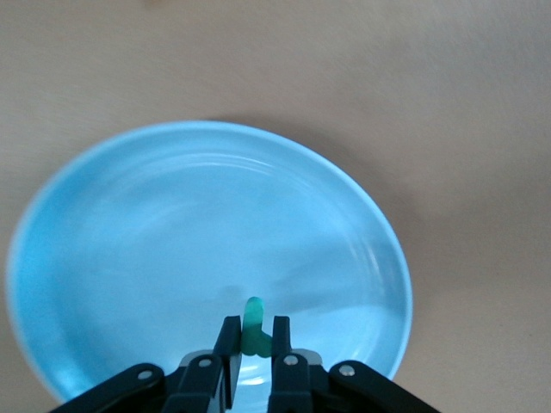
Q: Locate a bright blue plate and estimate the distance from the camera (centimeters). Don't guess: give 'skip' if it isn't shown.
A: (129,258), 17.1 centimetres
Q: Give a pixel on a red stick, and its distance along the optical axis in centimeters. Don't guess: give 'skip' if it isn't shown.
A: skip
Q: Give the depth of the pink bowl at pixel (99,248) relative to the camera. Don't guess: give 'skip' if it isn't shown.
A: skip
